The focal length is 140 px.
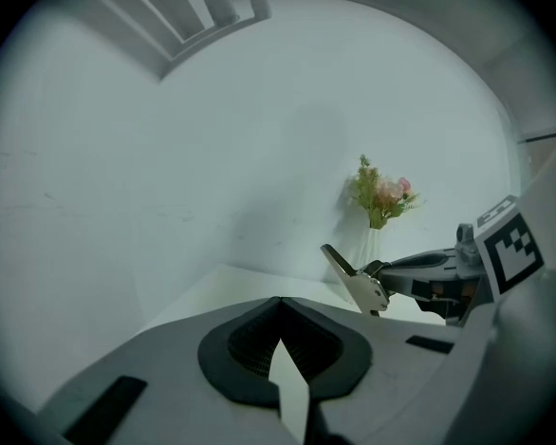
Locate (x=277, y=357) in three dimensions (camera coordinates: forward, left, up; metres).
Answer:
(0.173, 0.001, -0.212)

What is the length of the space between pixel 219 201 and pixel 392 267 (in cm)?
48.6

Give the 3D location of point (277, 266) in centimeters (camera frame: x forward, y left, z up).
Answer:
(46.5, 0.2, -14.6)

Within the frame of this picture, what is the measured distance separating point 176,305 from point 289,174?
452 millimetres

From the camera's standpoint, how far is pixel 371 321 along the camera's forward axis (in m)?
0.06

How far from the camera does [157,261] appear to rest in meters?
0.52

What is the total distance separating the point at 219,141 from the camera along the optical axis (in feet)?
1.46

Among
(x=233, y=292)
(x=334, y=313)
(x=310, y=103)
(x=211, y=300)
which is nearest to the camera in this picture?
(x=334, y=313)

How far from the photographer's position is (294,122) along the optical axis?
41.2cm

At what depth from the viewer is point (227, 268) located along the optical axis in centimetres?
44.3

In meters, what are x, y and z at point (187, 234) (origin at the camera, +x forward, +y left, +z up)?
(0.489, 0.344, -0.045)

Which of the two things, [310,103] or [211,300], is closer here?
[211,300]

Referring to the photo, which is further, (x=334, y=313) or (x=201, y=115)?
(x=201, y=115)

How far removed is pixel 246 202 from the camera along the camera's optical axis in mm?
457

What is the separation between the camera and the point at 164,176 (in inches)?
18.77

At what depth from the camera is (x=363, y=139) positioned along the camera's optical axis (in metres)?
0.39

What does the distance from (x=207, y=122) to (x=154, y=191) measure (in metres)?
0.35

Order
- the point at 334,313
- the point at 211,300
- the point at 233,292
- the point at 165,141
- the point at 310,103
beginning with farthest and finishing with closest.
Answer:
the point at 165,141
the point at 310,103
the point at 233,292
the point at 211,300
the point at 334,313

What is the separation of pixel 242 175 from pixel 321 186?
0.834 ft

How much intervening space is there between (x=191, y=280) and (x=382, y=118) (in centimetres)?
94.9

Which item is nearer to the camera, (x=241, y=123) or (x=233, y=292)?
(x=233, y=292)

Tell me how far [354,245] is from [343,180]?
8.34 inches

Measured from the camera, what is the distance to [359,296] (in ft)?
0.61
